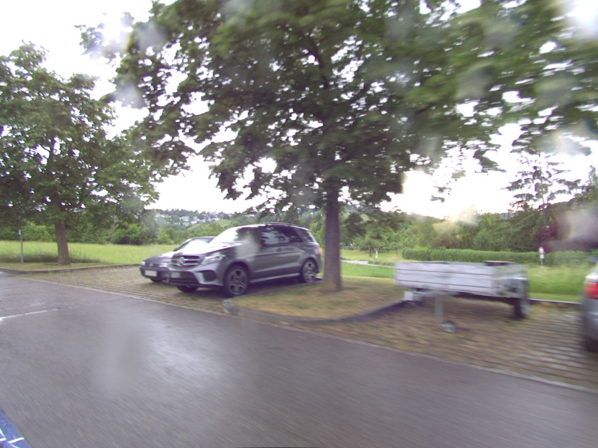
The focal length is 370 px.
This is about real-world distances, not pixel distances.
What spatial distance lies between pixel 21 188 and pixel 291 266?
13.9m

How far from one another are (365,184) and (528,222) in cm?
4068

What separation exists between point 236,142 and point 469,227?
53379mm

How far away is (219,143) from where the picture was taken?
263 inches

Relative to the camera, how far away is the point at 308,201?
320 inches

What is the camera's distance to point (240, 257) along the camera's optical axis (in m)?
8.34

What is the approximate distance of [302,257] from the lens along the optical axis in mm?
10388

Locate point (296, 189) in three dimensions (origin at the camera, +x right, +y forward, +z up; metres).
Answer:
(-0.08, 10.02, 0.89)

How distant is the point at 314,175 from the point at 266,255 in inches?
89.8

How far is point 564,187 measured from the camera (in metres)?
42.3

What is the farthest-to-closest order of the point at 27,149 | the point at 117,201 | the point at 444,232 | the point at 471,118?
the point at 444,232
the point at 117,201
the point at 27,149
the point at 471,118

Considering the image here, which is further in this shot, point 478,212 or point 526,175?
point 478,212

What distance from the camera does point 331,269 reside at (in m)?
8.12

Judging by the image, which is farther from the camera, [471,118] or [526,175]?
[526,175]

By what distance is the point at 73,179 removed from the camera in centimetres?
1652

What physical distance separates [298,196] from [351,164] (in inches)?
143

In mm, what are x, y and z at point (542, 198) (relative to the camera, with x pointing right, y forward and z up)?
(26753, 42389, 2713)

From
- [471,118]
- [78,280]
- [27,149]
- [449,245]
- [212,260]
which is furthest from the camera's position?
[449,245]

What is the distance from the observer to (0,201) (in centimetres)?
1517

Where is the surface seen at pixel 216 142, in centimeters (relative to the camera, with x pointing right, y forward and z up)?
(-156, 693, 148)

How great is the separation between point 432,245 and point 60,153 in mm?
54905

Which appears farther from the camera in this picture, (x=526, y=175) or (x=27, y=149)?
(x=526, y=175)

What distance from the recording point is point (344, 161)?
6.65 metres
